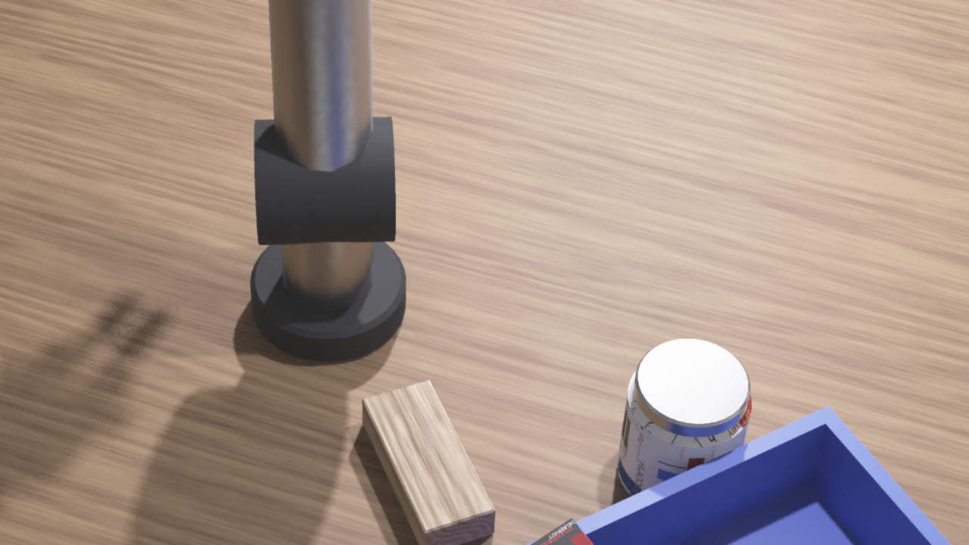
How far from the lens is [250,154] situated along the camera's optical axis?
162.3 cm

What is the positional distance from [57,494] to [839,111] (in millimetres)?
778

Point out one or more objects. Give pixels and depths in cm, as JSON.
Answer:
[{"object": "jar", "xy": [681, 412], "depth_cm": 130.4}]

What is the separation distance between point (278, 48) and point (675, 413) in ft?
1.244

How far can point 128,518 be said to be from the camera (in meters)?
1.355

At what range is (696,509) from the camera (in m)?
1.332

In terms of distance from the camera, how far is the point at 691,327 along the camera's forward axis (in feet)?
4.938

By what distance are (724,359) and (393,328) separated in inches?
11.04

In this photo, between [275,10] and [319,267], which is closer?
[275,10]

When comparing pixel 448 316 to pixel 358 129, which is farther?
pixel 448 316

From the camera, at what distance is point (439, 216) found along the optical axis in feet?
5.184

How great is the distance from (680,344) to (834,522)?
0.586 ft

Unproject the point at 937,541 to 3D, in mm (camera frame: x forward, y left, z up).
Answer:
(1278, -311, -184)

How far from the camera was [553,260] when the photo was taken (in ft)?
5.085

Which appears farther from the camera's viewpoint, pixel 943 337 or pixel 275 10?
pixel 943 337

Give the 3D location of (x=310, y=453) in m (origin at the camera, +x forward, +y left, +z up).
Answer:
(1.403, 0.131, -0.136)

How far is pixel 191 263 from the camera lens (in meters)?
1.531

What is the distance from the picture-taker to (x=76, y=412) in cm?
142.1
